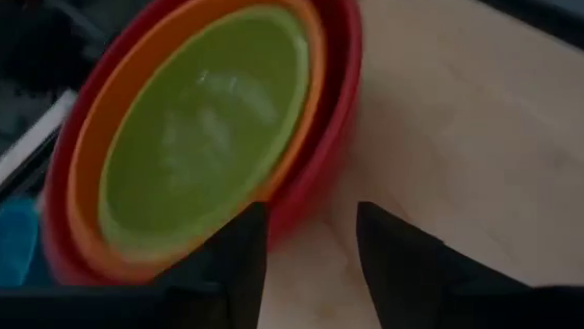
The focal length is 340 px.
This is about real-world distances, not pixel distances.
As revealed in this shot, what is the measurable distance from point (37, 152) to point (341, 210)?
1.588 feet

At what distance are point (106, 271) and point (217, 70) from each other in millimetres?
141

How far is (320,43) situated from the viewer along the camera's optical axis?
0.171 m

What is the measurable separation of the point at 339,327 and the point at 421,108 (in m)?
0.157

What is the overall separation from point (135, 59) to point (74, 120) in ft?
0.206

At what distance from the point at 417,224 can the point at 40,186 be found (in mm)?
499

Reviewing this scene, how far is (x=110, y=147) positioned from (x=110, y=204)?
5.0 cm

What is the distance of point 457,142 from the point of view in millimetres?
218

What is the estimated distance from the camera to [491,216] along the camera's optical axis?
0.193m

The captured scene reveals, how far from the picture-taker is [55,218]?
0.210 meters

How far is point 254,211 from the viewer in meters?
0.094

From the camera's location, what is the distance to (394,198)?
0.225 m

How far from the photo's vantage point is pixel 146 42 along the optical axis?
0.244 meters

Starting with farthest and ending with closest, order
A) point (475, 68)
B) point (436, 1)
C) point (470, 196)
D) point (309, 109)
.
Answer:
1. point (436, 1)
2. point (475, 68)
3. point (470, 196)
4. point (309, 109)

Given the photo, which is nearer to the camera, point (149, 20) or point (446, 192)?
point (446, 192)

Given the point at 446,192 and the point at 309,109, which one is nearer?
the point at 309,109

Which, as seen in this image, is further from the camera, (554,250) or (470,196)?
(470,196)

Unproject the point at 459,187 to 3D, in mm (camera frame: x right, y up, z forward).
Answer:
(103, -14, 208)

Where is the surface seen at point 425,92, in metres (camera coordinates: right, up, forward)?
(0.096, 0.052, 0.243)

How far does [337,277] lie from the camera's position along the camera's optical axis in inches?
8.82

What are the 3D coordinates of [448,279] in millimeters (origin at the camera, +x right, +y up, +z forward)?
(28, -21, 61)

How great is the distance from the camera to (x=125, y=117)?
245mm

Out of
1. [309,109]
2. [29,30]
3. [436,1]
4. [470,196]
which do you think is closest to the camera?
[309,109]
